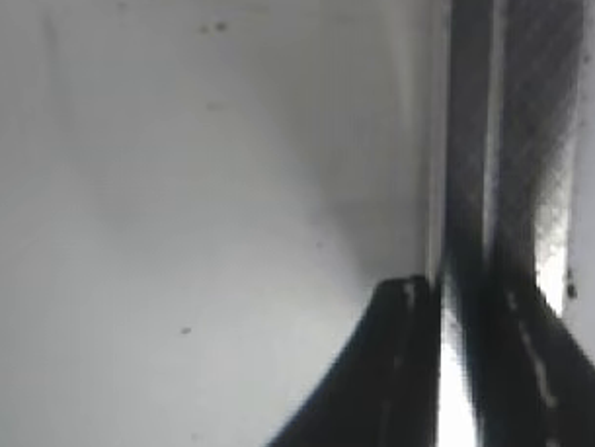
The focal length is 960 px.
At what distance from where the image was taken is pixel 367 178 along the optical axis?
0.115 meters

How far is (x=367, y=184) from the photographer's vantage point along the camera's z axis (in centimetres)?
11.6

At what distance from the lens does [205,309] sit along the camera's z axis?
0.124 meters

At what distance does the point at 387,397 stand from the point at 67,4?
0.178 feet

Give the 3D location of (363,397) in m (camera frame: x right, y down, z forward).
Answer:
(0.006, 0.016, 0.093)

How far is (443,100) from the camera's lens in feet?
0.358

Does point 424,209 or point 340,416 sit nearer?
point 340,416

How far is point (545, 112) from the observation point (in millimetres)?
108

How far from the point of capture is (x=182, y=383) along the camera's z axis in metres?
0.130

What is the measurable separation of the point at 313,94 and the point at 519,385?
0.040 metres

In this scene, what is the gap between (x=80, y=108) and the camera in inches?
4.43

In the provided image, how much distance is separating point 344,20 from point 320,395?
4.1cm

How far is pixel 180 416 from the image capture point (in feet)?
0.435

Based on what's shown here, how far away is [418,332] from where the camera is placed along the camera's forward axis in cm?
10.5

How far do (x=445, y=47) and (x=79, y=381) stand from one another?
6.4 cm

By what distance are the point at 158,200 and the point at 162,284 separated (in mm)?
11

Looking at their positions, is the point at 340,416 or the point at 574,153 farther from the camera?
the point at 574,153

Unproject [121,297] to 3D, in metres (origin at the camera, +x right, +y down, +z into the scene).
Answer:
(-0.021, 0.009, 0.124)

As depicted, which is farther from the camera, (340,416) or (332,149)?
(332,149)

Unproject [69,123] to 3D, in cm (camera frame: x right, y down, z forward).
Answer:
(-2.6, -1.2, 11.4)
